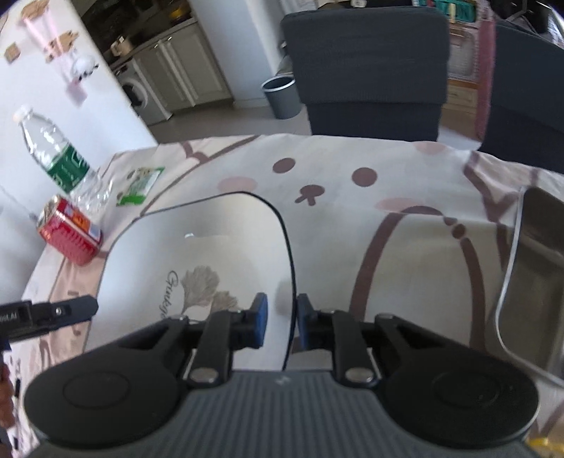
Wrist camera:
What distance is the white squarish plate at pixel (197, 254) from the camera at (centimetres)?

approximately 22.2 centimeters

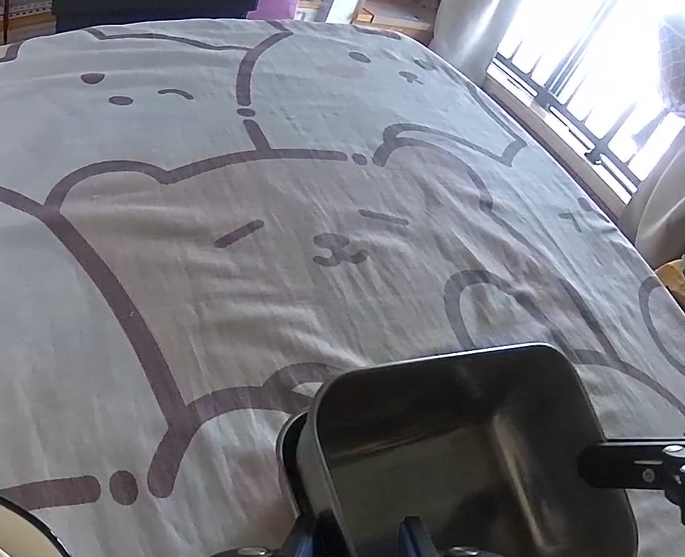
What distance is the point at (510, 297) from the camera at (centimetres)?

approximately 35.1 centimeters

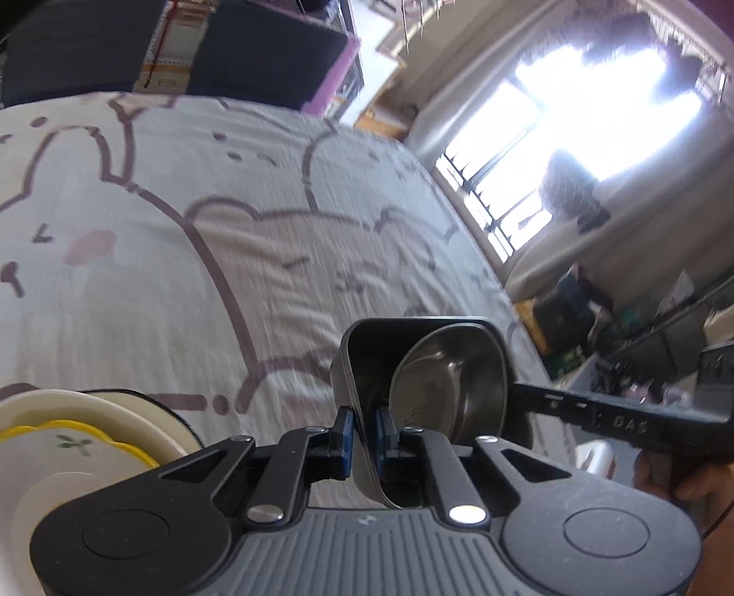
What distance is the bed sheet at pixel (285, 257) from the camera at (centimetres)?

approximately 32.4 centimeters

